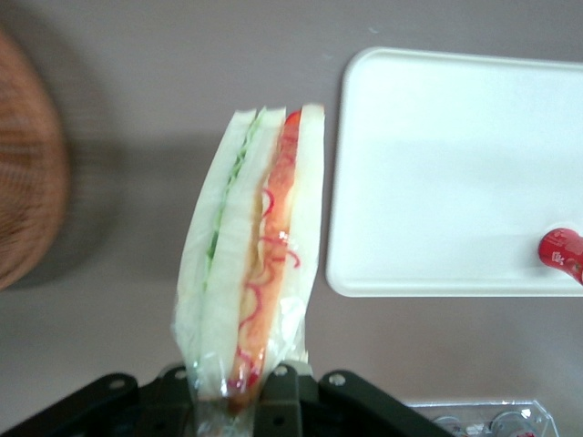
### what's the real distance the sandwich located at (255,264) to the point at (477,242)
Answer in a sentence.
They're about 37.1cm apart.

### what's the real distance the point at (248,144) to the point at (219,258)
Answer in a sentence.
They're about 5.9cm apart.

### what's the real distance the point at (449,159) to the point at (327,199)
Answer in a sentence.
They're about 13.9cm apart.

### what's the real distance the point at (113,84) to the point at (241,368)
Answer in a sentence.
They're about 32.5cm apart.

